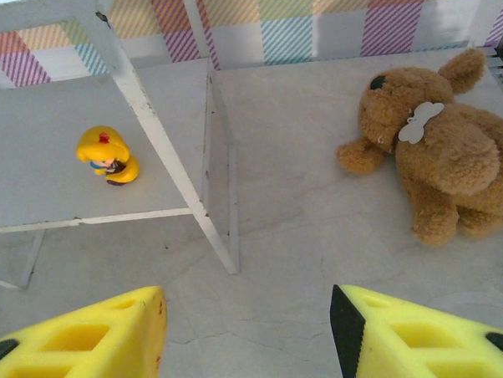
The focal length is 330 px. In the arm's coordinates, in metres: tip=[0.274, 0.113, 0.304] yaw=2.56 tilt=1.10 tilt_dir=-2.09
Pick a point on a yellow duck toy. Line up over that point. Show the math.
Yellow duck toy: pixel (107, 155)
Where the gripper would land: below the image
Error right in the image ≈ -0.121 m
Error up in the image ≈ 0.142 m
Image right, in the arm's axes = (cos(yaw), sin(yaw)) = (cos(2.56), sin(2.56)) = (-0.836, 0.549)
Image up, in the arm's axes = (-sin(yaw), cos(yaw)) = (-0.549, -0.836)
Move = error right × image right + error up × image up = -0.121 × (-0.836, 0.549) + 0.142 × (-0.549, -0.836) = (0.023, -0.185) m
New position = tip + move = (0.274, 0.113) + (0.023, -0.185) = (0.297, -0.072) m
Distance to move = √(0.023² + (-0.185)²) = 0.186 m
Lined up before moving (within 0.02 m)? 0.186 ≥ 0.02, so no
